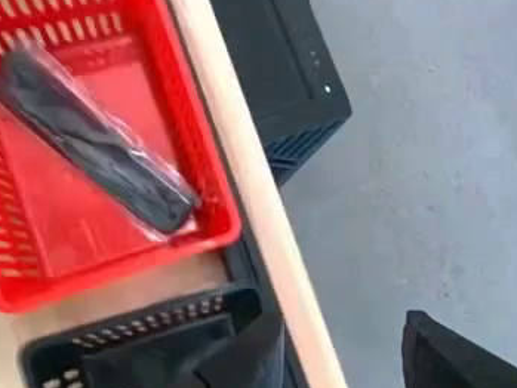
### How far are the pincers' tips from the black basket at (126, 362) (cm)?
approximately 19.1 cm

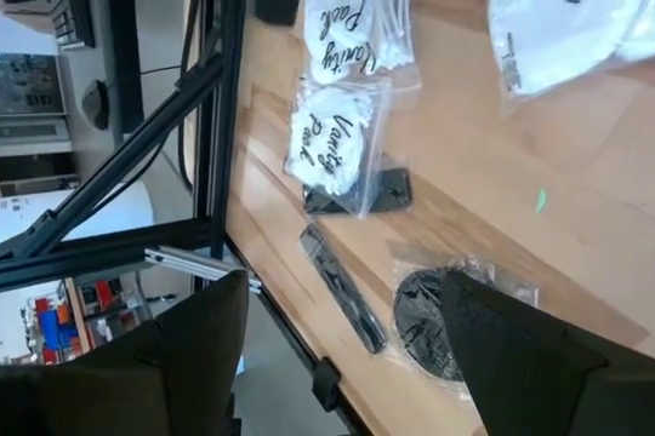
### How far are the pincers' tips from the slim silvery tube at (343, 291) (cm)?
approximately 23.5 cm

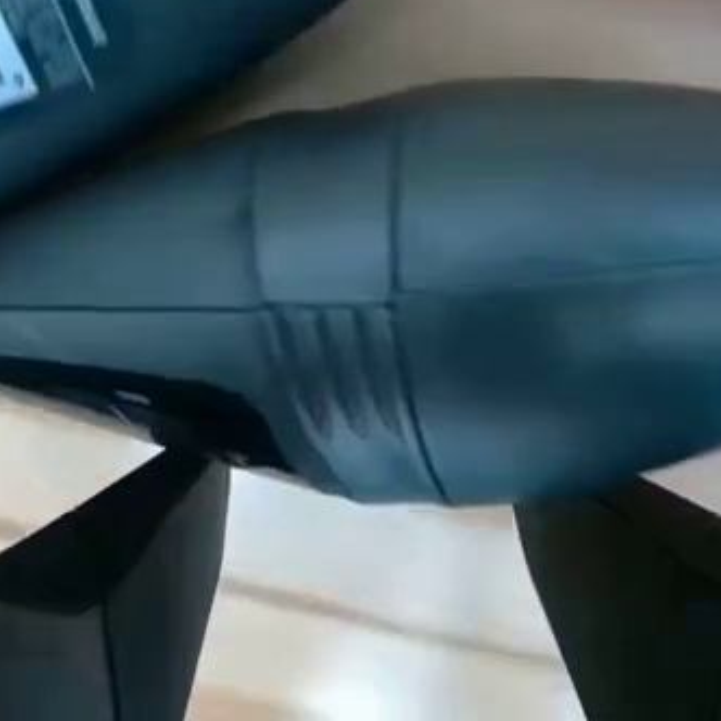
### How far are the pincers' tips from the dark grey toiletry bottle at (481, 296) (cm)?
approximately 5.1 cm

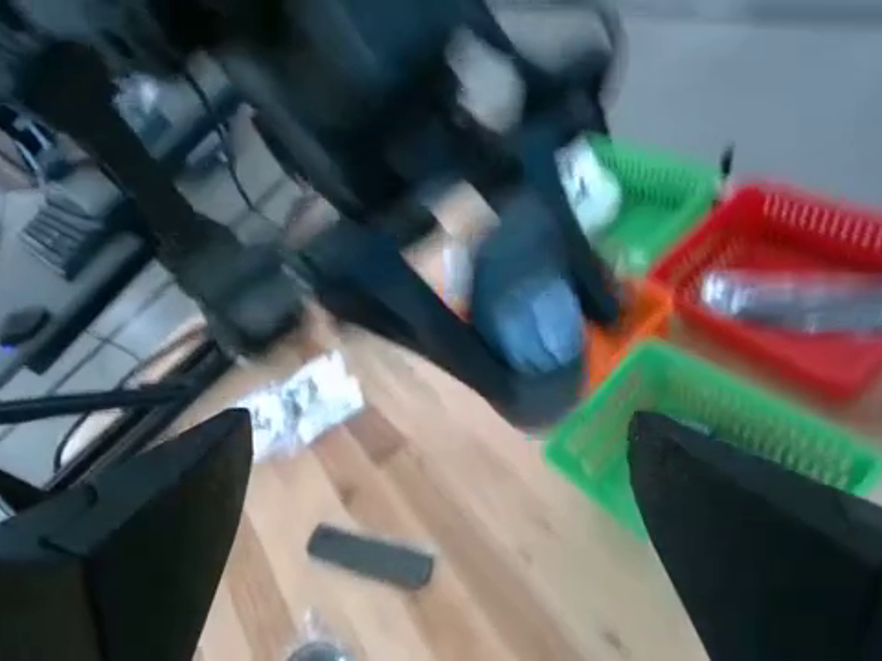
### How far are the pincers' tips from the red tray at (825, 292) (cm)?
approximately 42.6 cm

